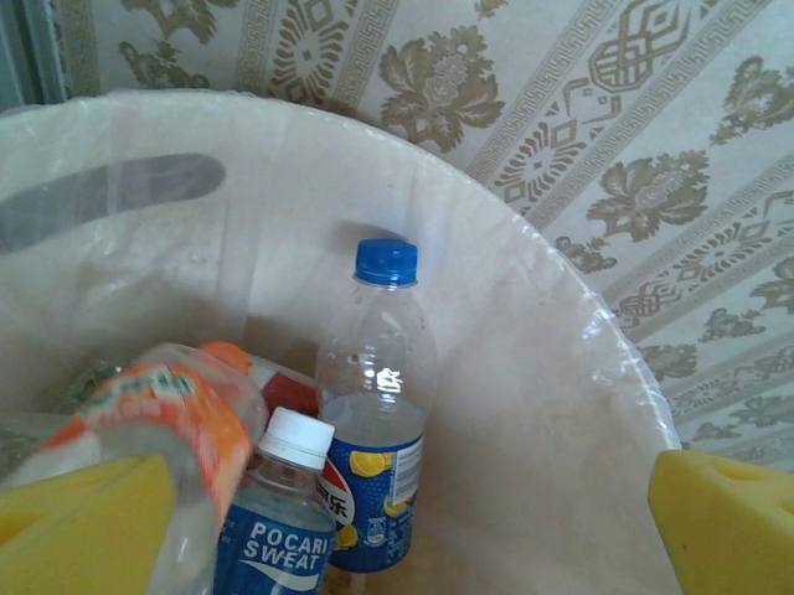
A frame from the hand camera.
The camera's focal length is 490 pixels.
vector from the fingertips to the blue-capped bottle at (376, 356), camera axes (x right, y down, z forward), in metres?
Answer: (-0.014, -0.006, 0.143)
